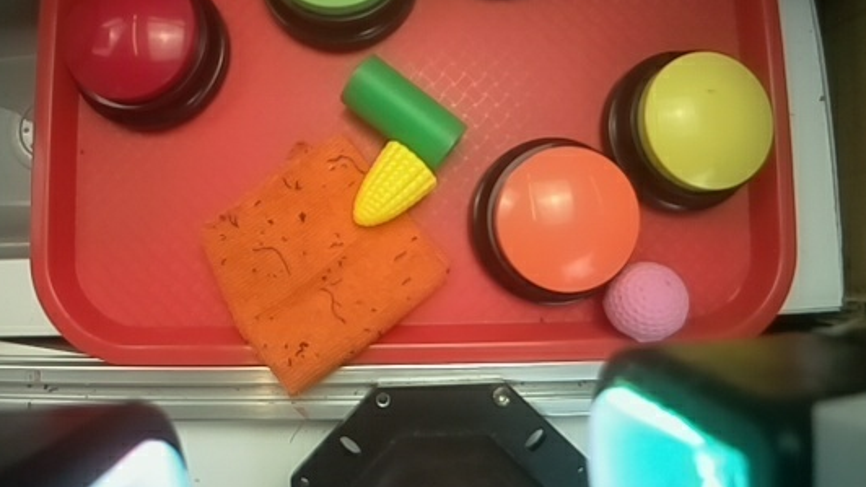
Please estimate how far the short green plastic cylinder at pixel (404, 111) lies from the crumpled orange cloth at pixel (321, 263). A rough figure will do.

Approximately 9 cm

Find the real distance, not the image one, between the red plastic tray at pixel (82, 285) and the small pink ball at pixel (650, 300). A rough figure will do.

Approximately 29 cm

